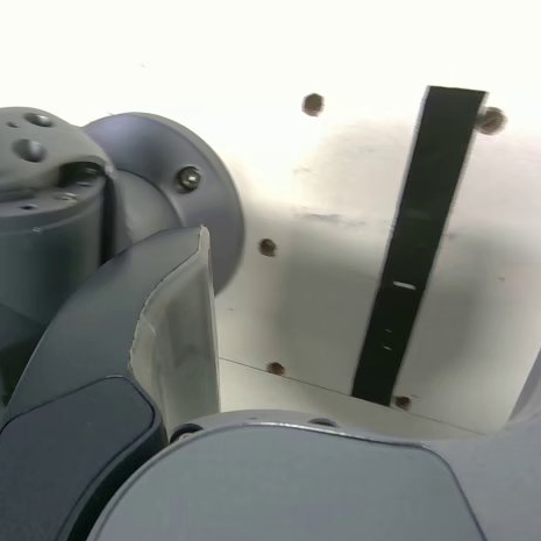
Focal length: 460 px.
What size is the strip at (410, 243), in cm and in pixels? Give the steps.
Real size: about 14.8 cm
Edges: (364, 399), (457, 89)
Apparent size = sqrt((457 - 364)^2 + (399 - 89)^2) = 324 px
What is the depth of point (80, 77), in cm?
21.5
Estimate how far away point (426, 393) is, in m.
0.219
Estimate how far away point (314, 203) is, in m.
0.199
